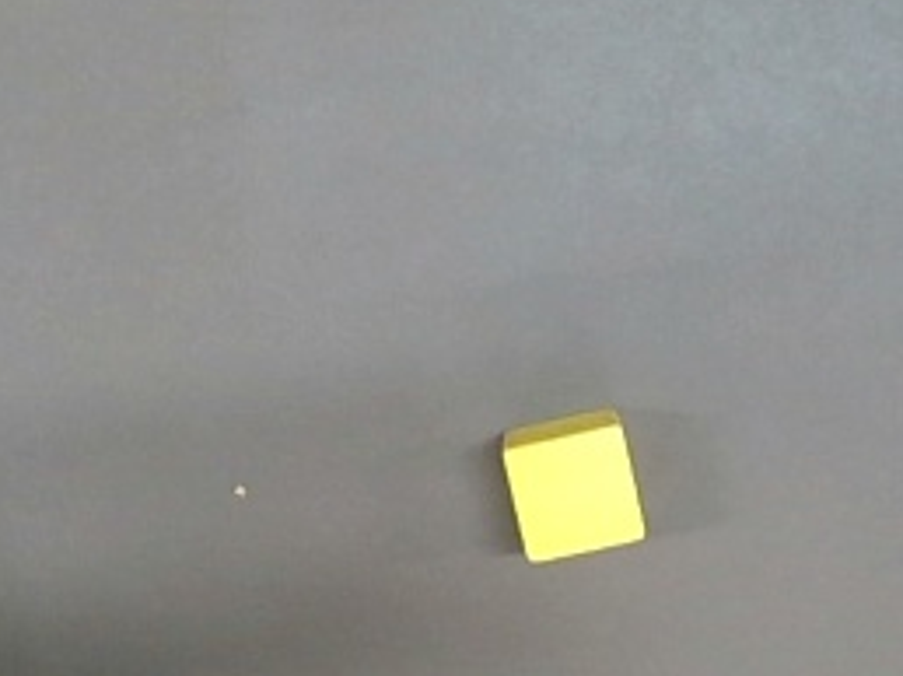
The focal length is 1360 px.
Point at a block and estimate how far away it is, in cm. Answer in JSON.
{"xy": [572, 485], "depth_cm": 55.6}
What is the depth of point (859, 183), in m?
0.576
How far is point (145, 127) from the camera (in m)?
0.583
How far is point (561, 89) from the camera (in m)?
0.574
